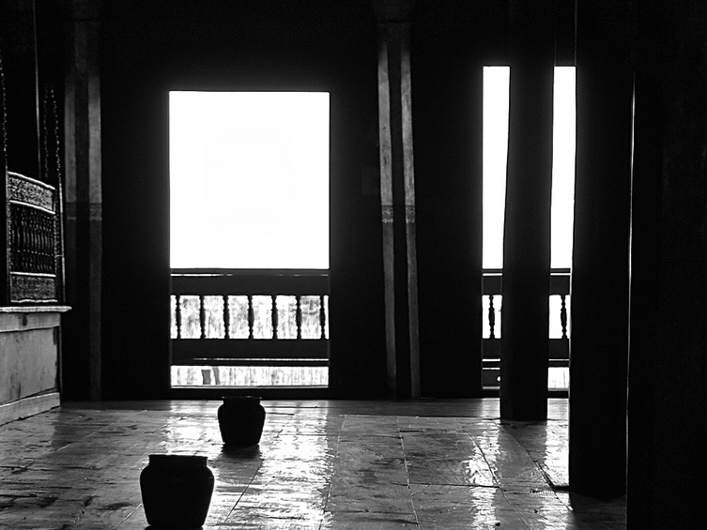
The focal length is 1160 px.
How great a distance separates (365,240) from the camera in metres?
10.3

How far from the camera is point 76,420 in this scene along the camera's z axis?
7.91 m

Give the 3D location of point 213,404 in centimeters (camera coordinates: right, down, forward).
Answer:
(-113, 113, 933)

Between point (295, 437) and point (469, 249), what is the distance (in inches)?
156

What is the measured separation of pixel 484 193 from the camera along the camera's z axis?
10.4 metres

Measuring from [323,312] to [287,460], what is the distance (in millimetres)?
6073

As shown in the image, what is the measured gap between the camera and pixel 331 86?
10.4m

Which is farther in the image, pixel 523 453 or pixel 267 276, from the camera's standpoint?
pixel 267 276

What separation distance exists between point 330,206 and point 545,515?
6474 mm

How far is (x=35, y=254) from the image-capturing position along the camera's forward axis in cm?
877

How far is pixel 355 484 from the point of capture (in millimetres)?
4946

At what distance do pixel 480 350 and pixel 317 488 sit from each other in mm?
5539

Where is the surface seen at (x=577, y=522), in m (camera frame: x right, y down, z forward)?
(0.80, 0.91, 4.03)

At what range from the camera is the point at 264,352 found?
11847 mm

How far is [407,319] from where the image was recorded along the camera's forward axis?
10156 millimetres

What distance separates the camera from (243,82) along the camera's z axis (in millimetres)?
10522

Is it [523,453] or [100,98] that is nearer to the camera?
[523,453]

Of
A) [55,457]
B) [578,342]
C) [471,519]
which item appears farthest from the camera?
[55,457]

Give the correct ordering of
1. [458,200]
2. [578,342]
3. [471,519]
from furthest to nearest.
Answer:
[458,200] → [578,342] → [471,519]

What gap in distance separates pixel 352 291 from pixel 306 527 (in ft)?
21.1

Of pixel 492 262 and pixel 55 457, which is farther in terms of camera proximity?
pixel 492 262

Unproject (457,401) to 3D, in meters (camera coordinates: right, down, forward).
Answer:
(0.88, 1.15, 9.63)

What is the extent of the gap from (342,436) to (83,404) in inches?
133
